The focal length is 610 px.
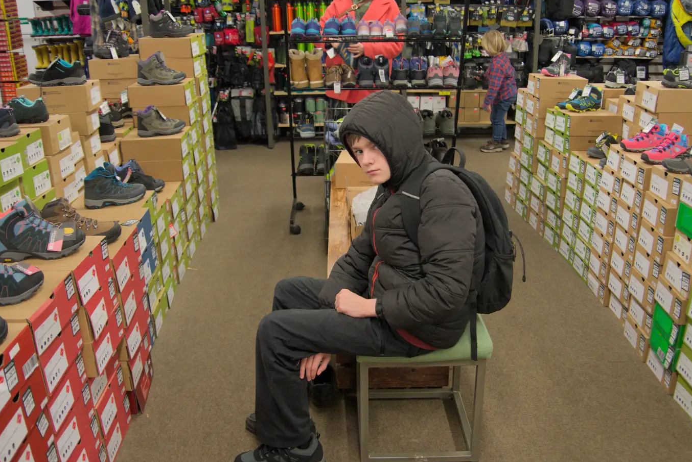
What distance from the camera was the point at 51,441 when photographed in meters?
1.78

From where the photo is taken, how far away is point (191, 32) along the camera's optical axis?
4490mm

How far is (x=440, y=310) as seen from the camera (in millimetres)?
1799

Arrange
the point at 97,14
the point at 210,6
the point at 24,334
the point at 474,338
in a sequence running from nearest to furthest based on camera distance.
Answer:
the point at 24,334, the point at 474,338, the point at 97,14, the point at 210,6

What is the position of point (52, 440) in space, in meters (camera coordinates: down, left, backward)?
(0.59, 0.83, -1.78)

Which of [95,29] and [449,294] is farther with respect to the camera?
[95,29]

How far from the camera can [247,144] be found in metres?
6.98

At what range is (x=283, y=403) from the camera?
204 cm

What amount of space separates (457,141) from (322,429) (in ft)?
17.0

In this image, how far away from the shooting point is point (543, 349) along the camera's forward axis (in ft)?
9.57

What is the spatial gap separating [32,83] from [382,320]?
8.45ft

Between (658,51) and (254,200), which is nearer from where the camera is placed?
(254,200)

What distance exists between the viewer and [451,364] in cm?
203

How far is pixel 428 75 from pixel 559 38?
312cm

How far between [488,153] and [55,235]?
515 centimetres

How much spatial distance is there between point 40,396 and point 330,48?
3.04 meters

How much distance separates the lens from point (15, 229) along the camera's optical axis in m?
2.02

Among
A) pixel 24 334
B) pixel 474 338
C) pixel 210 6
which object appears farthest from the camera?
pixel 210 6

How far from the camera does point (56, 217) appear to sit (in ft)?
7.79

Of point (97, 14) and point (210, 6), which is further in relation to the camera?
point (210, 6)

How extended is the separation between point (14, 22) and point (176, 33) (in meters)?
4.24

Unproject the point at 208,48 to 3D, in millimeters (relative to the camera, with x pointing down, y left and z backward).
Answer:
(-2041, 1530, -6848)

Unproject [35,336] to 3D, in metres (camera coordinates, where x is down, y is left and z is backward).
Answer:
(0.28, 0.83, -1.68)
